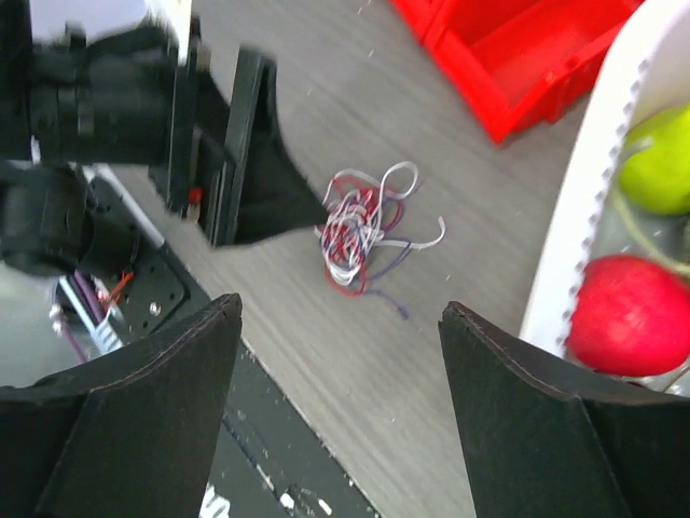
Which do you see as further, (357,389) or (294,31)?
(294,31)

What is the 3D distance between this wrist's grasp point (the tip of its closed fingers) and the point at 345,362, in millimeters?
223

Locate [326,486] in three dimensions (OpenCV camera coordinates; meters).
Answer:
(-0.017, 0.186, 0.343)

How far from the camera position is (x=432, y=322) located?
34.7cm

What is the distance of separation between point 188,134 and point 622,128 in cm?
20.9

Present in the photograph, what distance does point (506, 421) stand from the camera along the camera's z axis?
0.296 ft

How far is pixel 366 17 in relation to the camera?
0.431m

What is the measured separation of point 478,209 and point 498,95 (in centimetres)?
9.1

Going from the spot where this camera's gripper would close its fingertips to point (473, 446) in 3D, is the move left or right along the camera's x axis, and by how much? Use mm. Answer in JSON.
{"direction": "right", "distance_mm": 37}

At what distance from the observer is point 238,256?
0.413 m

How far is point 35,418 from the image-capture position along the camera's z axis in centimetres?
5.2

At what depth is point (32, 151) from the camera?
18.5cm

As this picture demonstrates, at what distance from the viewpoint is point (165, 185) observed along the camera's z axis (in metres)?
0.217

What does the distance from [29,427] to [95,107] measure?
0.577ft

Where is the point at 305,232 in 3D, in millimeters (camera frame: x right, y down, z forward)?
(-39, -24, 397)

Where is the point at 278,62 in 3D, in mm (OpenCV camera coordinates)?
(-73, -211, 450)

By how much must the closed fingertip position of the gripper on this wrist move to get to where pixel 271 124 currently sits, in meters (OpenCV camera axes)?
(-0.033, -0.082, 0.052)

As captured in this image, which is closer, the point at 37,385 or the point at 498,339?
the point at 37,385

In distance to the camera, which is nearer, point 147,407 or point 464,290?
point 147,407

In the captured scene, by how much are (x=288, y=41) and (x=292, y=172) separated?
0.951 ft

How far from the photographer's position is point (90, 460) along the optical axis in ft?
0.211

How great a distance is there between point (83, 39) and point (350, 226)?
0.239m

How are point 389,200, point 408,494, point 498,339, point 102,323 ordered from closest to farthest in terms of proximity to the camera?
point 498,339 < point 408,494 < point 389,200 < point 102,323

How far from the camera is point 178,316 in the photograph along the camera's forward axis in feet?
1.370

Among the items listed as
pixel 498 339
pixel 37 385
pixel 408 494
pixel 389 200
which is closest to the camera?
pixel 37 385

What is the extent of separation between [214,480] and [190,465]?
311mm

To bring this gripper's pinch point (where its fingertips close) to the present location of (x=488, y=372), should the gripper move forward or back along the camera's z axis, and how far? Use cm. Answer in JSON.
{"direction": "back", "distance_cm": 4.9}
